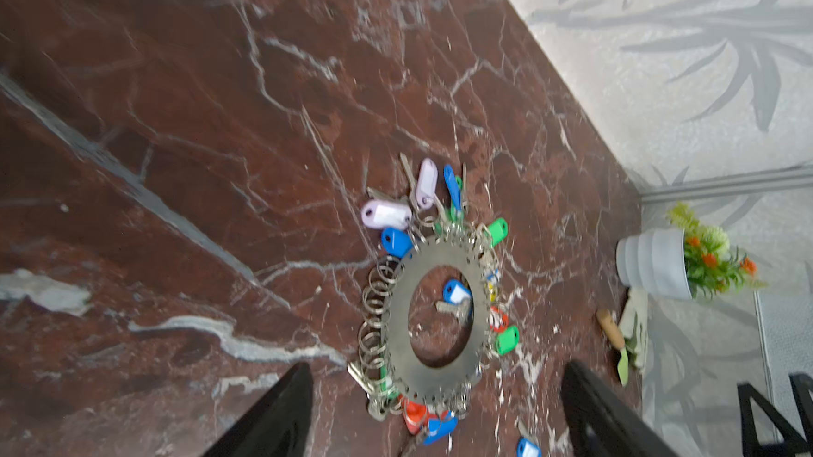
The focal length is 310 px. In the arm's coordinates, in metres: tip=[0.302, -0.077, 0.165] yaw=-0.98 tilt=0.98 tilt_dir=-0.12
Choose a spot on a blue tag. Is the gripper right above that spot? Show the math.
Blue tag: at (394, 240)
Spot straight below the gripper: (269, 325)
Offset right in the image ~ 0.090 m
Offset up in the image ~ 0.057 m
Image right, in the arm's axes = (cos(yaw), sin(yaw)) = (cos(-0.98), sin(-0.98)) = (0.557, -0.830)
Image up, in the arm's axes = (-sin(yaw), cos(yaw)) = (0.830, 0.557)
Move = offset right * image right + offset up * image up = 0.090 * (0.557, -0.830) + 0.057 * (0.830, 0.557) = (0.097, -0.043) m
Target = tip + move = (0.302, -0.077) + (0.097, -0.043) = (0.399, -0.120) m
Length of the move = sqrt(0.097**2 + (-0.043)**2) = 0.106 m
Lined up (within 0.02 m)? 0.106 >= 0.02, so no
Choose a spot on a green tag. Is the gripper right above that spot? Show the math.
Green tag: at (509, 338)
Spot straight below the gripper: (269, 325)
Offset right in the image ~ 0.265 m
Offset up in the image ~ -0.041 m
Image right, in the arm's axes = (cos(yaw), sin(yaw)) = (cos(-0.98), sin(-0.98)) = (0.557, -0.830)
Image up, in the arm's axes = (-sin(yaw), cos(yaw)) = (0.830, 0.557)
Move = offset right * image right + offset up * image up = 0.265 * (0.557, -0.830) + (-0.041) * (0.830, 0.557) = (0.114, -0.243) m
Target = tip + move = (0.302, -0.077) + (0.114, -0.243) = (0.416, -0.320) m
Length of the move = sqrt(0.114**2 + (-0.243)**2) = 0.268 m
Lined up (within 0.02 m)? 0.268 >= 0.02, so no
